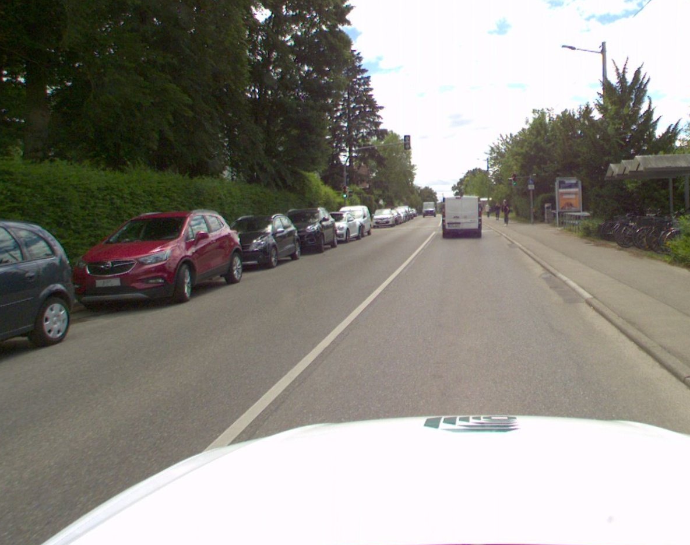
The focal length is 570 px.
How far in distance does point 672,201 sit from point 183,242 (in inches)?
621

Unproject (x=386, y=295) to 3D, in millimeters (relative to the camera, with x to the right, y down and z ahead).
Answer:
(780, 379, 9766)

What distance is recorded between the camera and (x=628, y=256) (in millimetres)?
13696

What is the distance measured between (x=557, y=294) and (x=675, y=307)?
2042 mm

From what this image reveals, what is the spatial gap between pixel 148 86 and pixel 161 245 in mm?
10788

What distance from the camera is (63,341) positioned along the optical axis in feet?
26.9

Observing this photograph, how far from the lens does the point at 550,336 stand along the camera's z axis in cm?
623

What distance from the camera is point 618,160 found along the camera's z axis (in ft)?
64.7

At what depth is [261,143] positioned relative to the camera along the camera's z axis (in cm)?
2626

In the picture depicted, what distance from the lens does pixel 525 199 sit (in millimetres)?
44143

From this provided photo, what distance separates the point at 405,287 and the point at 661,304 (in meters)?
4.69

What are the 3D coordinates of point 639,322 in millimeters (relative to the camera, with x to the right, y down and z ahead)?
(3527, 626, 6307)

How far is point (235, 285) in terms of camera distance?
12.8 metres

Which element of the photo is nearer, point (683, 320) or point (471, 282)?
point (683, 320)

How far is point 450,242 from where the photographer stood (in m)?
22.1

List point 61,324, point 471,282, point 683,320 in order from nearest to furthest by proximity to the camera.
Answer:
1. point 683,320
2. point 61,324
3. point 471,282

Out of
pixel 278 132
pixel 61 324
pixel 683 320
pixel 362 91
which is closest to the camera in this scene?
pixel 683 320

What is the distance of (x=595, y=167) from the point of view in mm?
22407

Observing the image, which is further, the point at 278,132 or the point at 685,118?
the point at 278,132

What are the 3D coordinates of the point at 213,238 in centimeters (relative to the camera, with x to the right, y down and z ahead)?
(-253, -73, 1237)

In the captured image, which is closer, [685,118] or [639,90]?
[685,118]

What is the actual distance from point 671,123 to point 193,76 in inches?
735

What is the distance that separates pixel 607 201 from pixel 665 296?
45.6 feet
